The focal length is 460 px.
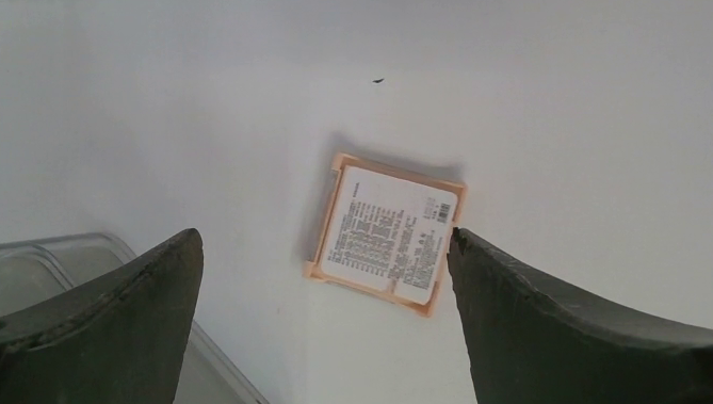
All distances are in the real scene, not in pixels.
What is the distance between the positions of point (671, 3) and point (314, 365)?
0.256 meters

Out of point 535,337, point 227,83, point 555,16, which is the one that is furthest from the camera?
point 227,83

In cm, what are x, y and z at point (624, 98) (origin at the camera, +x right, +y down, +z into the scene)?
(13.1, -5.1, 23.0)

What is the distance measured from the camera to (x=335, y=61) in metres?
0.246

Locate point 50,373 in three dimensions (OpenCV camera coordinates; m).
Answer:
(-0.046, 0.026, 0.067)

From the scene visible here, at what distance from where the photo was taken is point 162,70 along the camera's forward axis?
25.8 centimetres

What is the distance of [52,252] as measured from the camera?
24.0cm

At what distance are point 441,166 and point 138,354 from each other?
0.584ft

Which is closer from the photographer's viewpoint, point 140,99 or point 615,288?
point 615,288

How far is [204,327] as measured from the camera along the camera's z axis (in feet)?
0.847

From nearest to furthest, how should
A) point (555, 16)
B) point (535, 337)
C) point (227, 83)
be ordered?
point (535, 337) → point (555, 16) → point (227, 83)

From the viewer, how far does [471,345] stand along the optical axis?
5.09 inches

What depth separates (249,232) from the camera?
0.834 ft

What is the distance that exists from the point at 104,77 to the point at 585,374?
0.285 metres

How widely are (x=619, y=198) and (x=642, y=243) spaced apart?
0.024 metres

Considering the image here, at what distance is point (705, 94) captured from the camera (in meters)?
0.225

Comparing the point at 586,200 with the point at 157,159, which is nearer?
the point at 586,200

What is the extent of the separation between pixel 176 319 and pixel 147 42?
0.660ft

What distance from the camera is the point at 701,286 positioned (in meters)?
0.228

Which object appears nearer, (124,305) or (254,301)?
(124,305)

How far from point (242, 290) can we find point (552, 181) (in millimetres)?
174

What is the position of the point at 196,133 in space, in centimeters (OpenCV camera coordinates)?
(-9.2, -3.9, 25.7)

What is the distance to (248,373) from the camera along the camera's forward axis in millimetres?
256
